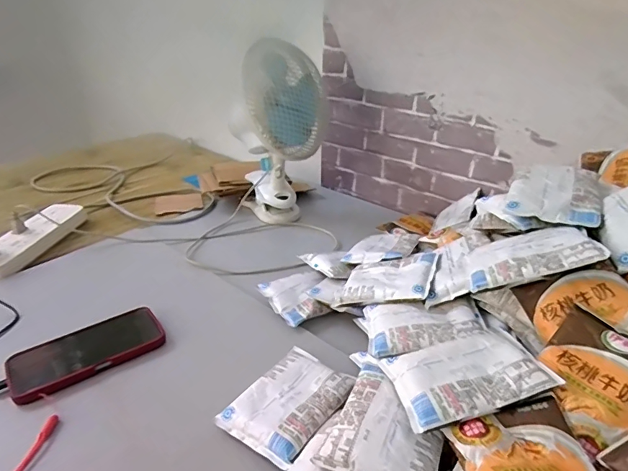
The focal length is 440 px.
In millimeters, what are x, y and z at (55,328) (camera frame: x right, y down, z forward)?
(-336, 121, 567)

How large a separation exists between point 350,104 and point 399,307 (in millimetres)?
521

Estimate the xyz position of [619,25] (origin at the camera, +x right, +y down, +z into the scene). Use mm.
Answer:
(406, -279, 580)

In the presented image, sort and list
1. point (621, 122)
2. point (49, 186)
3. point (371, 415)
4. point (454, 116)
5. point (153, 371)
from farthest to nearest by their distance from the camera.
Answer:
point (49, 186) → point (454, 116) → point (621, 122) → point (153, 371) → point (371, 415)

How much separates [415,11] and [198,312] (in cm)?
59.9

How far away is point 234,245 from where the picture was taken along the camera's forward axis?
2.607ft

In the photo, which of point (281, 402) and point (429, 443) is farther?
point (281, 402)

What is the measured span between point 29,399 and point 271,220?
19.47 inches

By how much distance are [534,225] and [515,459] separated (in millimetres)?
257

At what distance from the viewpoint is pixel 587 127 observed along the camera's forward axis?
24.93 inches

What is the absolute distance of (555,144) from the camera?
663 mm

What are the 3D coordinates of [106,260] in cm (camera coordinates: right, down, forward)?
(-35.8, 4.3, 75.3)

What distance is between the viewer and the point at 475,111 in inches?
28.84

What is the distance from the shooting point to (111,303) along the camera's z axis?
24.82 inches

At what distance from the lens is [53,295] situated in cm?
65.5

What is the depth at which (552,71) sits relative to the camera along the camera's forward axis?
64.5 cm

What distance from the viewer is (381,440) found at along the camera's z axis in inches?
14.18

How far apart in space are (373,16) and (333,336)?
0.559 metres

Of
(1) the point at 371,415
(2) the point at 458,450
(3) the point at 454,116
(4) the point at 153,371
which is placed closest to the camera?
(2) the point at 458,450

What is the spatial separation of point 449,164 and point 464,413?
0.530m

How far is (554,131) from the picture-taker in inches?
26.02

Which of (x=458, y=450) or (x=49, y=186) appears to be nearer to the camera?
(x=458, y=450)

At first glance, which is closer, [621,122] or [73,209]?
[621,122]
